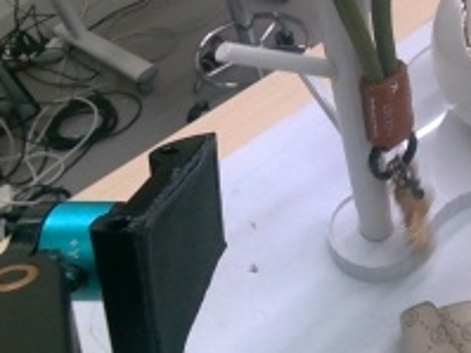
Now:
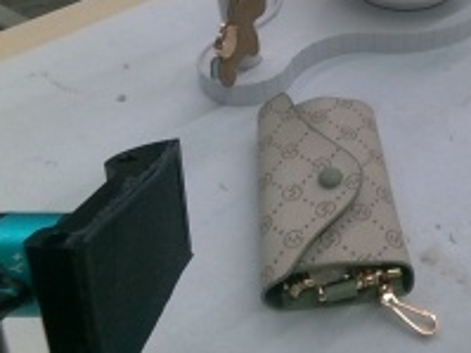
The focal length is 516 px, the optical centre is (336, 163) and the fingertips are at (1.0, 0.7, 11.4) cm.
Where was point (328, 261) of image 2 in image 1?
out of view
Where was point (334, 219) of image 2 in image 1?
out of view
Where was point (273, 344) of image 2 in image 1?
out of view
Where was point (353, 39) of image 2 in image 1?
out of view
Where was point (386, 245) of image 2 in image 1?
out of view
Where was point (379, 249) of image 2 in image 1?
out of view
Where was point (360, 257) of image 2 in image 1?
out of view
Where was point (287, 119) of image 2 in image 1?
[438, 342]
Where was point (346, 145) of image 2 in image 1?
out of view
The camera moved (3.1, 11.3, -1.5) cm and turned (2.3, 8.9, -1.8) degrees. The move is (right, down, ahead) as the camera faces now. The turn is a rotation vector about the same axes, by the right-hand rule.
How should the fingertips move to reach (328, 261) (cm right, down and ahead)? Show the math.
Same point in image 1: out of view, so can't triangulate
Estimated depth ~ 20.0 cm
Right of the camera = (x - centre x) * depth / focal length = (328 - 336) * 20.0 / 516 = -0.3 cm
Down from the camera = (y - centre y) * depth / focal length = (261 - 163) * 20.0 / 516 = 3.8 cm
From the fingertips = (right, down, depth) - fingertips = (-0.3, 3.8, 20.0) - (1.0, 0.7, 11.4) = (-1.3, 3.1, 8.6) cm
Is that point where the fingertips would close? no
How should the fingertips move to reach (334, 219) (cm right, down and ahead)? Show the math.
Same point in image 1: out of view, so can't triangulate
Estimated depth ~ 20.8 cm
Right of the camera = (x - centre x) * depth / focal length = (334 - 336) * 20.8 / 516 = -0.1 cm
Down from the camera = (y - centre y) * depth / focal length = (219 - 163) * 20.8 / 516 = 2.3 cm
From the fingertips = (right, down, depth) - fingertips = (-0.1, 2.3, 20.8) - (1.0, 0.7, 11.4) = (-1.1, 1.6, 9.4) cm
Is that point where the fingertips would close? no
